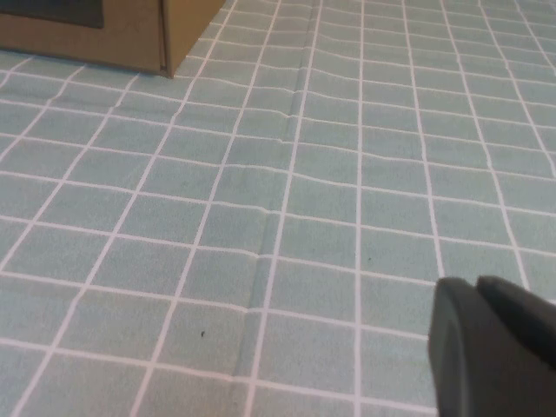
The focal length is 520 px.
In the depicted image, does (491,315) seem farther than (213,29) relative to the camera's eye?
No

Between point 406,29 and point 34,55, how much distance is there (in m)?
0.37

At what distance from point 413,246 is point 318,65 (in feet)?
0.77

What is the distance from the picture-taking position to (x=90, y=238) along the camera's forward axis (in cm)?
30.1

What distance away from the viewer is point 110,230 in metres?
0.31

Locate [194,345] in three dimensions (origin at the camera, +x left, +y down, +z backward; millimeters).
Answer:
(37, 63, -253)

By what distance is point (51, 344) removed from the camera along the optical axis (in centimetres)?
24.8

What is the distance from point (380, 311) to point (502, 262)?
3.54 inches

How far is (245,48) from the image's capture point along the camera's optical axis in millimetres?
502

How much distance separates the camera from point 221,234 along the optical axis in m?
0.31

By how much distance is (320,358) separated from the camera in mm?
254

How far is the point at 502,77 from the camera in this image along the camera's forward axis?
497 mm

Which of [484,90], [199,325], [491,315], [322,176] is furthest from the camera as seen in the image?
[484,90]

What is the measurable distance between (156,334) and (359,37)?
0.40 meters

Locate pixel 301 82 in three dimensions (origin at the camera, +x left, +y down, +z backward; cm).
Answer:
(-2.6, -11.6, -46.1)

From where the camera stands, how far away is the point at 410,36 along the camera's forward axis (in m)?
0.55

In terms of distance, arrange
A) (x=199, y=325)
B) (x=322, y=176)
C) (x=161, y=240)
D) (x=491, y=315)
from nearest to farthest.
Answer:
(x=491, y=315)
(x=199, y=325)
(x=161, y=240)
(x=322, y=176)

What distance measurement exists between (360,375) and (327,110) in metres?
0.24

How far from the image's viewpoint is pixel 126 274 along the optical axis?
0.930 ft

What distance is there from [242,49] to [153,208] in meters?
0.24

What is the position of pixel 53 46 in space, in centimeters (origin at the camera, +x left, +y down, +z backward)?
(18.2, -14.1, -44.3)

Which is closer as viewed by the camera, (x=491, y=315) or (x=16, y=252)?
(x=491, y=315)

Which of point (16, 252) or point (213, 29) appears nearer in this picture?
point (16, 252)
